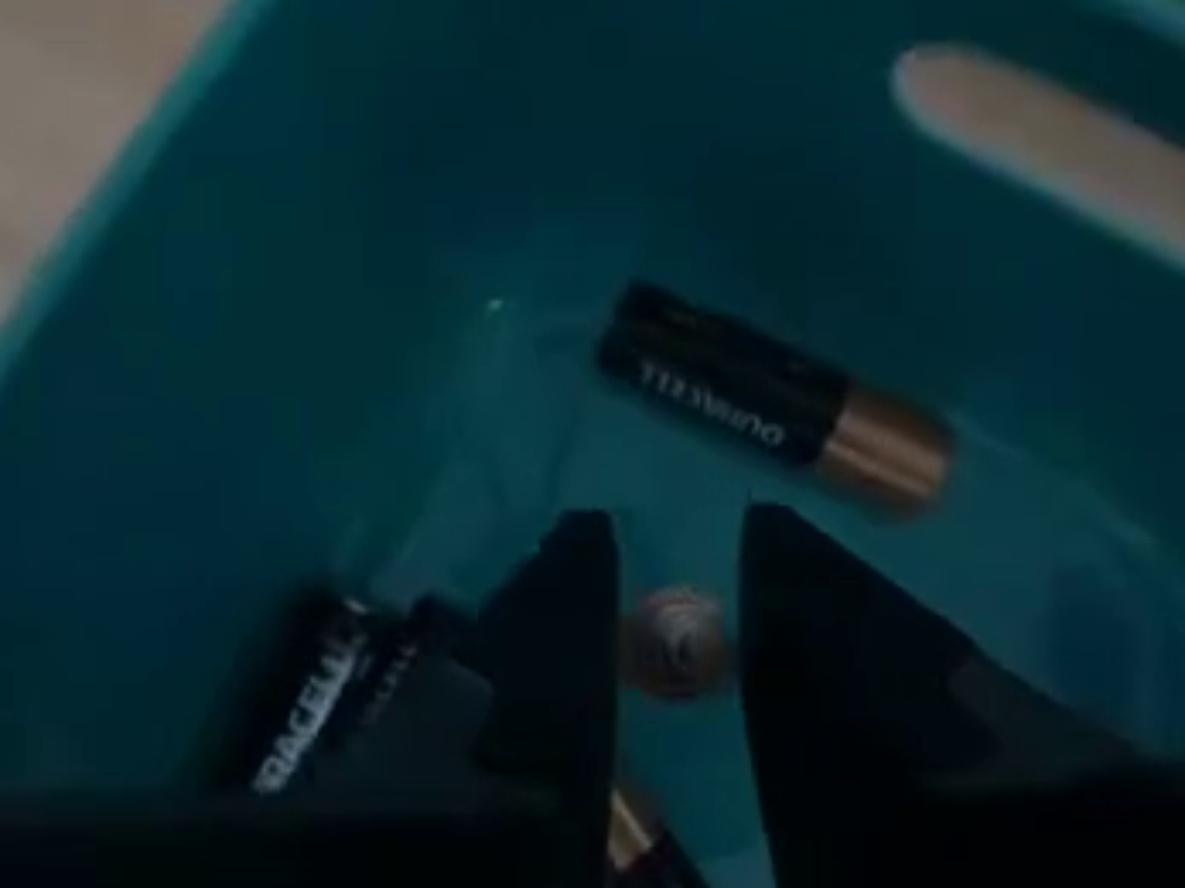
How wide does the copper-topped AAA battery @ (688,356) measure?
Answer: 1.4 centimetres.
What length does the copper-topped AAA battery @ (688,356) have?
[1] 4.8 centimetres
[2] 9.4 centimetres
Answer: 1
Which one is more distant from the lens: the teal bin or the copper-topped AAA battery @ (688,356)?
[1] the copper-topped AAA battery
[2] the teal bin
Answer: 1
